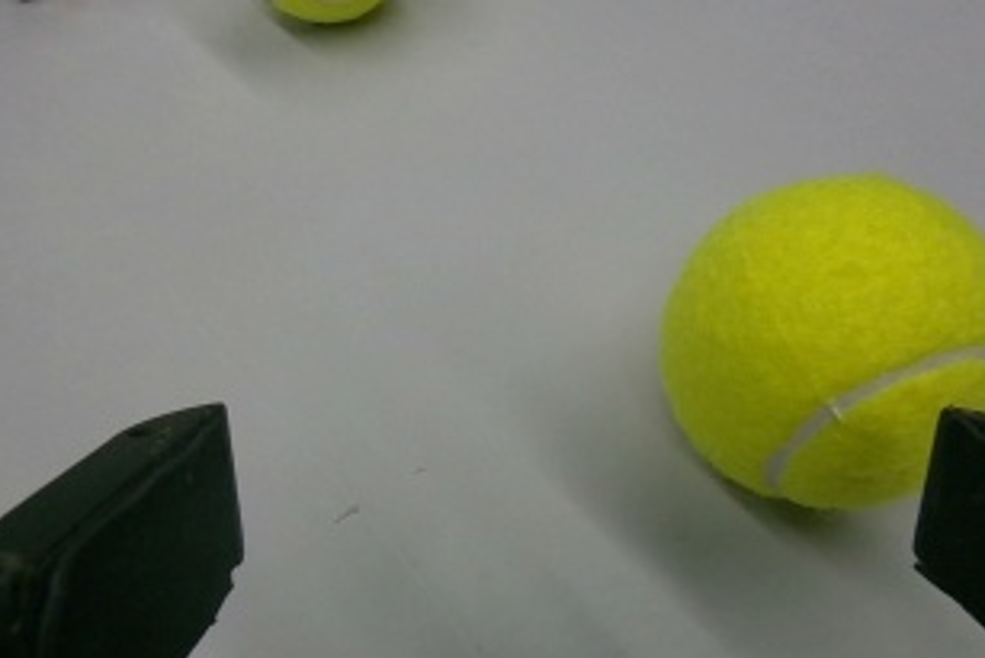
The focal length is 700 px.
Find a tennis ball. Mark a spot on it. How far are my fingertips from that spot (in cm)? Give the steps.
Where the fingertips would meet: pixel (569, 438), depth ≈ 11.2 cm
Tennis ball: pixel (845, 312), depth ≈ 11.2 cm
Forward = object depth − fingertip depth = 11.2 − 11.2 = 0.0 cm
Right of the fingertips ≈ 4.5 cm
Down from the fingertips ≈ -2.0 cm
Total distance = √(forward² + right² + down²) = √(0.0² + 4.5² + (-2.0)²) = 4.9 cm
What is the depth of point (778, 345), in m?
0.12
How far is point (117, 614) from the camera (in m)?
0.06
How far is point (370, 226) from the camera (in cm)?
20.6
